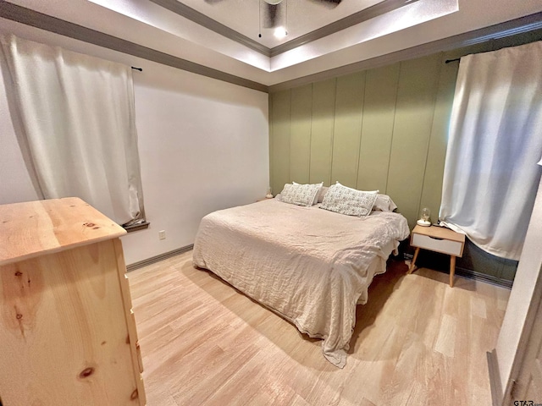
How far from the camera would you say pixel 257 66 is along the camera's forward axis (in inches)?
113

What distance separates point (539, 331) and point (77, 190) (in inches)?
127

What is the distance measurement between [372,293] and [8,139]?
337 centimetres

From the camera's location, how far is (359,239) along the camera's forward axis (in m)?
1.80

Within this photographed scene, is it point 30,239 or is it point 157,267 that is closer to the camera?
point 30,239

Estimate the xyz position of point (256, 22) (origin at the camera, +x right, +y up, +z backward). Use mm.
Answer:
(-157, 1912, -2322)

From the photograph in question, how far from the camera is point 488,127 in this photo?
204 centimetres

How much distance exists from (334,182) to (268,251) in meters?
1.82

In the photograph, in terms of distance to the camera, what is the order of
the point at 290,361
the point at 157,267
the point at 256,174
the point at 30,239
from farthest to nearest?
the point at 256,174 → the point at 157,267 → the point at 290,361 → the point at 30,239

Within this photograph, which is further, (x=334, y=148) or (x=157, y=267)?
(x=334, y=148)

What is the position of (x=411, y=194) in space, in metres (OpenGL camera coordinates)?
(1.68, 0.11, -2.63)

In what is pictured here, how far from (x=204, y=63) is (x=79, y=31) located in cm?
119

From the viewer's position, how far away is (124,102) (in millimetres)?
2230

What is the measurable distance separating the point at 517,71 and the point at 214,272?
131 inches

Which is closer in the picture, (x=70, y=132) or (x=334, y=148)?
(x=70, y=132)

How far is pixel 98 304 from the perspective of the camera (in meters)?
0.74

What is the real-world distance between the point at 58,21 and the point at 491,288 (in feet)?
15.2

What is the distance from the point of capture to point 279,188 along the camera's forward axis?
3.98m

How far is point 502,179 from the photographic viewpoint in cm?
202

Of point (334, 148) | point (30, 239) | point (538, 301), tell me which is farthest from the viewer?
point (334, 148)

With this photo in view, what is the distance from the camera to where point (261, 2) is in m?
2.00

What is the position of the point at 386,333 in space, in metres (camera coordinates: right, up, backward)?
(0.87, -0.98, -1.65)

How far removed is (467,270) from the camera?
2355 mm
